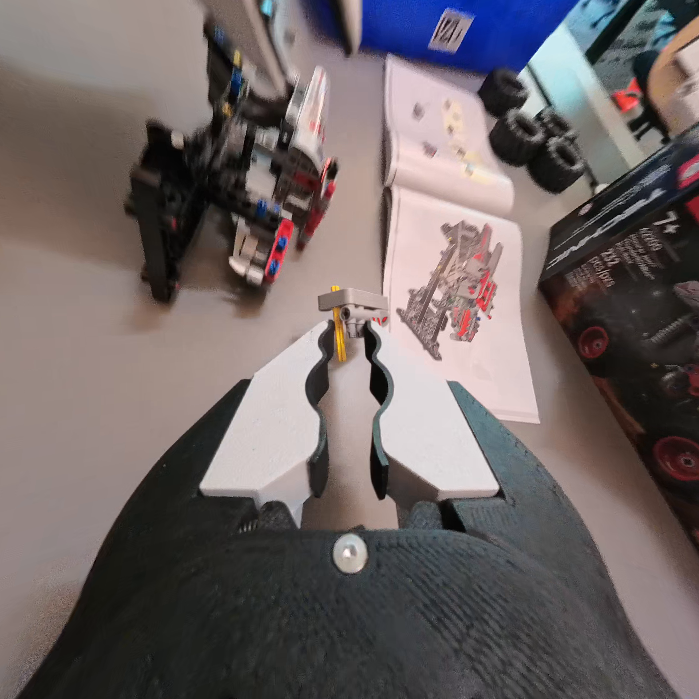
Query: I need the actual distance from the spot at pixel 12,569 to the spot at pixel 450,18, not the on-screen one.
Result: 0.548m.
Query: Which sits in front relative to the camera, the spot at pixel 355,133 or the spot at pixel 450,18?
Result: The spot at pixel 355,133.
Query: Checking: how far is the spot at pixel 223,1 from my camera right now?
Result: 0.087m.
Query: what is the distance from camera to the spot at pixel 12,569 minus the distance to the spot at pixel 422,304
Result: -0.106m.
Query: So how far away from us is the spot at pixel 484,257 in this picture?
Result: 0.250m.
